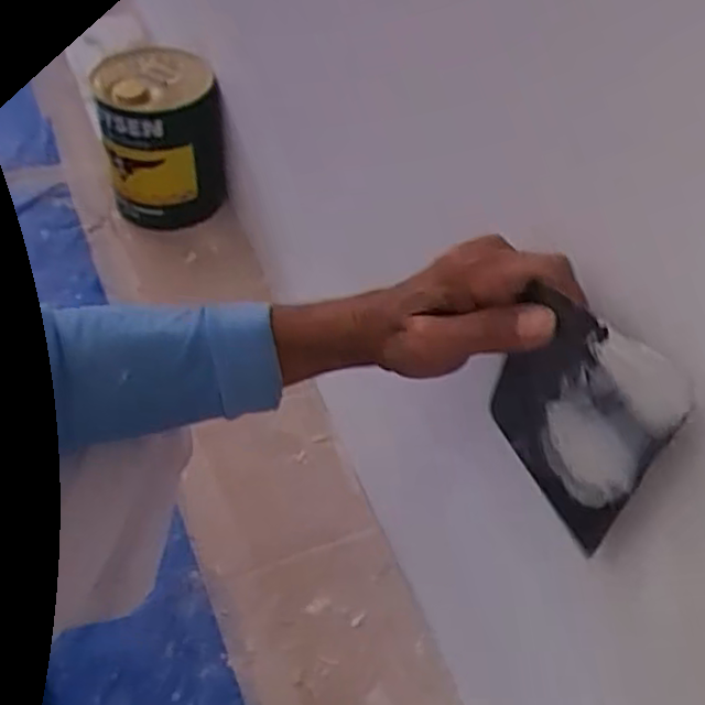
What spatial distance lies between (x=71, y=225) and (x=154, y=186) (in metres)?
0.151

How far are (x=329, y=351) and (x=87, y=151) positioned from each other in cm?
99.2

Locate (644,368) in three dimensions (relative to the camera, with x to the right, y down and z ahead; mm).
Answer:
(126, 7, 324)

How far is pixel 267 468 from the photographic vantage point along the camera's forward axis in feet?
3.034

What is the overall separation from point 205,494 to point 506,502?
0.350 metres

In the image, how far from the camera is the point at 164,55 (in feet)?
3.599

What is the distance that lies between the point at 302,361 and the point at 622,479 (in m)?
0.198

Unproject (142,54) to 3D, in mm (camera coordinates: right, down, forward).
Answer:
(-310, -440, 1107)

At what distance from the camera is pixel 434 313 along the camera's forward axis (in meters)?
0.392

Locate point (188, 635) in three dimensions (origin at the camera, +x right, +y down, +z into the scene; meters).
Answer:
(-0.169, 0.293, 0.777)

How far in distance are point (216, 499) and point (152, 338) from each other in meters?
0.481

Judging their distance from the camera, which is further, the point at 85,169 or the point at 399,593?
the point at 85,169

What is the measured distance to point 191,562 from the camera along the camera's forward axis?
82.5 centimetres

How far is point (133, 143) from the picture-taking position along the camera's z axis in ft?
3.430

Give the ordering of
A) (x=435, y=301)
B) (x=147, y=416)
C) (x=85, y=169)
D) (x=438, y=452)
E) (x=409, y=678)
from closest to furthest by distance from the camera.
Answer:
(x=435, y=301) < (x=147, y=416) < (x=409, y=678) < (x=438, y=452) < (x=85, y=169)

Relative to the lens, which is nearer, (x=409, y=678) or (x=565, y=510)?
(x=565, y=510)

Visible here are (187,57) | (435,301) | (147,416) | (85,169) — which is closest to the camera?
(435,301)

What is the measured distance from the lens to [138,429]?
470mm

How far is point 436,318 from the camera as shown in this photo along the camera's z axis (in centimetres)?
39.0

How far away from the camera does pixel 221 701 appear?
73.8 centimetres

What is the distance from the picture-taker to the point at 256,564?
828 mm

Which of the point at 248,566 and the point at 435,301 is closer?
the point at 435,301

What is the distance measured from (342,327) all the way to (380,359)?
3.0cm
